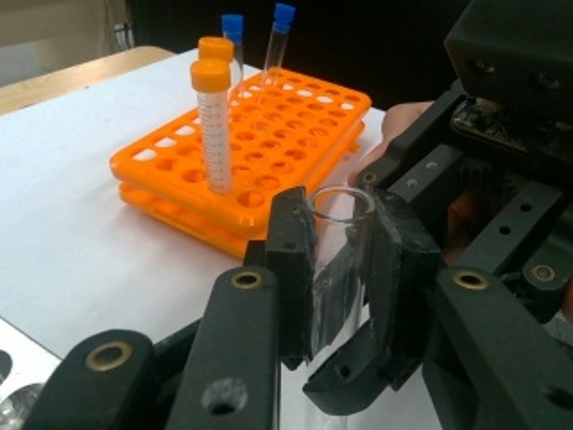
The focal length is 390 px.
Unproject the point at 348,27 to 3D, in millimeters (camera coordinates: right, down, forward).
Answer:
(168, -508, 1048)

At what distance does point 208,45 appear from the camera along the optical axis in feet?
0.753

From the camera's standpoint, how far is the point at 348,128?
34.6cm

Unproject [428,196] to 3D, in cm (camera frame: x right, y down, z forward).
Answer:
(5.1, -0.7, 13.8)

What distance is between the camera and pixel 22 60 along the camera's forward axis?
4.985 feet

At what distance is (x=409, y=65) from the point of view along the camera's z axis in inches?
39.19

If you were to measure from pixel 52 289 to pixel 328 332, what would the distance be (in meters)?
0.214

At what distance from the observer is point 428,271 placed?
0.257 ft

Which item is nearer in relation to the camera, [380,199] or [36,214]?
[380,199]

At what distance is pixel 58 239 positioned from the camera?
0.899 feet

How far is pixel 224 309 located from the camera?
0.066 m

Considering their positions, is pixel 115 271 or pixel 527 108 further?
pixel 115 271

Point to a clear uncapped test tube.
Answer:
(337, 260)

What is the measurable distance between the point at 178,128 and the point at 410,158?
222mm

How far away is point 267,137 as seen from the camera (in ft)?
1.034

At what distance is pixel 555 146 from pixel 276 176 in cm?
18.4

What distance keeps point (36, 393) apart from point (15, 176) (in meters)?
0.254

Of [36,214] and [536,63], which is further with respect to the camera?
[36,214]
